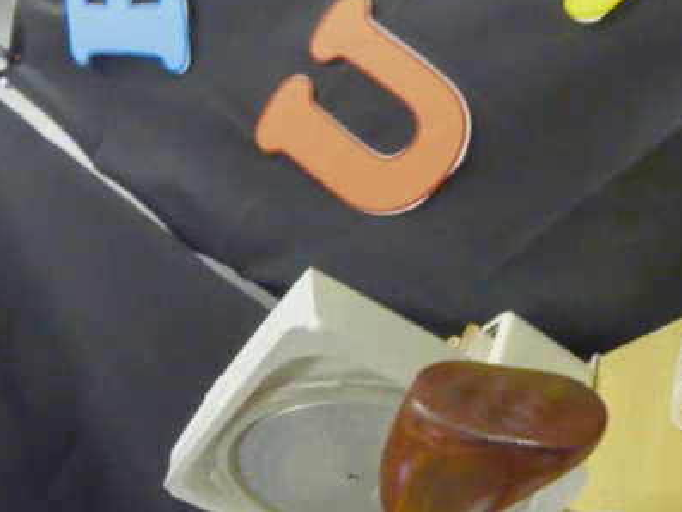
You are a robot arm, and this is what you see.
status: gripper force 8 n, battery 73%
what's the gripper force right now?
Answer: 8 n
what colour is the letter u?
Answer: orange
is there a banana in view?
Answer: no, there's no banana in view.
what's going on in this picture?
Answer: a glossy brown object is in front of a pale container with a round grey area, with colourful cut-out letters on a black surface behind them.
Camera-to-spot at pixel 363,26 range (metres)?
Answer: 0.697 m
